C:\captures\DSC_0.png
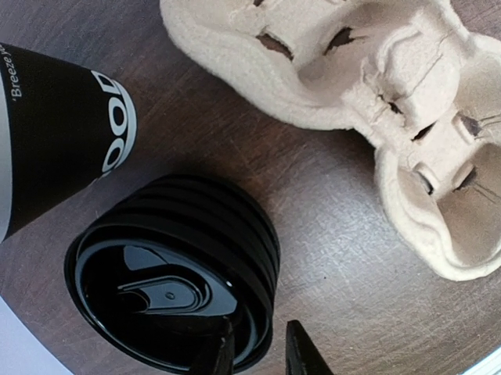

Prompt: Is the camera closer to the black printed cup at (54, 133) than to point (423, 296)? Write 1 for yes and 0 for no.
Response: 1

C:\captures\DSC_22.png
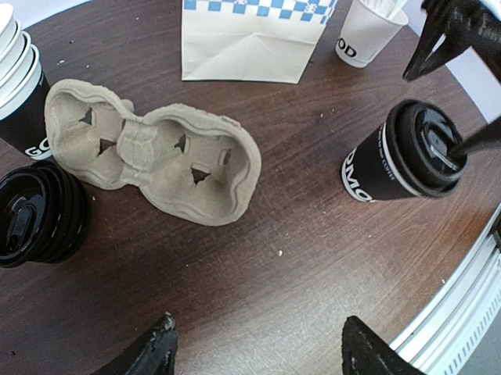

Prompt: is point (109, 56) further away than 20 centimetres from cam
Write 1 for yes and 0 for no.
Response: 1

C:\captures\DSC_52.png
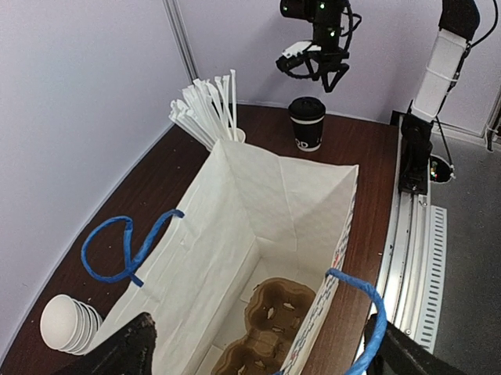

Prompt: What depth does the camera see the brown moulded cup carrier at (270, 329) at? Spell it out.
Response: Thirty-nine centimetres.

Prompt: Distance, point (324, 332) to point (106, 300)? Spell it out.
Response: Forty-four centimetres.

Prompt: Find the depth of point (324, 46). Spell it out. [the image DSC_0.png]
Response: Eleven centimetres.

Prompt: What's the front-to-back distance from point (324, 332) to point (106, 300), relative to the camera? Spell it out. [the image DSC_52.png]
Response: Nine centimetres.

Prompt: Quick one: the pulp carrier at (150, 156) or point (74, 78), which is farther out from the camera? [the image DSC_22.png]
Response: Point (74, 78).

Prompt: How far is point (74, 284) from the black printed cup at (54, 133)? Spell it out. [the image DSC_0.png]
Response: Six centimetres.

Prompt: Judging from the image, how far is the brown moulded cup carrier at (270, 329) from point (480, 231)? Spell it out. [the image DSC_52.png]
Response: Forty-seven centimetres.

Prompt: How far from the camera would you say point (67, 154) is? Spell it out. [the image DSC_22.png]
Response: Twenty-two centimetres.

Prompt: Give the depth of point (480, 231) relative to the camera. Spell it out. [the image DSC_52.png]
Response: Forty-one centimetres.

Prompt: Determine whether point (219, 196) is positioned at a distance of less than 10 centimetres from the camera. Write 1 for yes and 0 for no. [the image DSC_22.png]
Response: 0

